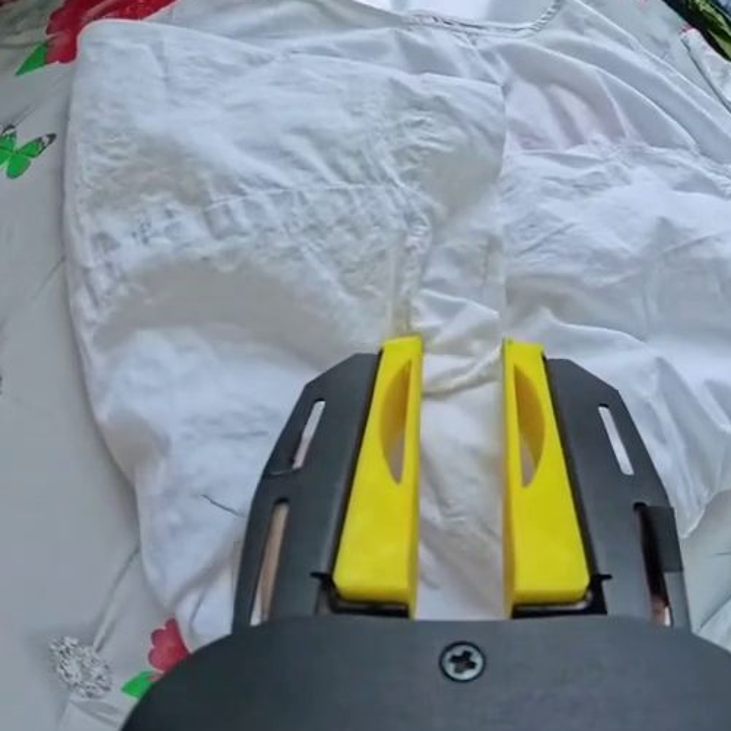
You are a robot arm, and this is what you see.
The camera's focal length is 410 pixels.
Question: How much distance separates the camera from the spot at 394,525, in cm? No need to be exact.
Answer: 7 cm.

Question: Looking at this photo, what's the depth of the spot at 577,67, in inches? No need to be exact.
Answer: 11 in.

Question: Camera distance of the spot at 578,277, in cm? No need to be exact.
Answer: 20 cm.

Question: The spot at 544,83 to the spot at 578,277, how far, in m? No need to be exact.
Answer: 0.21 m.

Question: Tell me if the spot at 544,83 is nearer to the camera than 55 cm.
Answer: Yes.

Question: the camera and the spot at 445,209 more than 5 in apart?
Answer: Yes.

